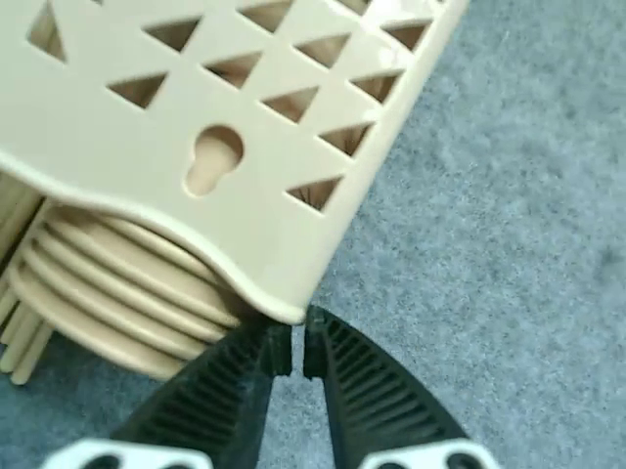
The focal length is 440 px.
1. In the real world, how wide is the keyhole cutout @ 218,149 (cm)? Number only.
1.1
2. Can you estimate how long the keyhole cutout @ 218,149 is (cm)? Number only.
1.8
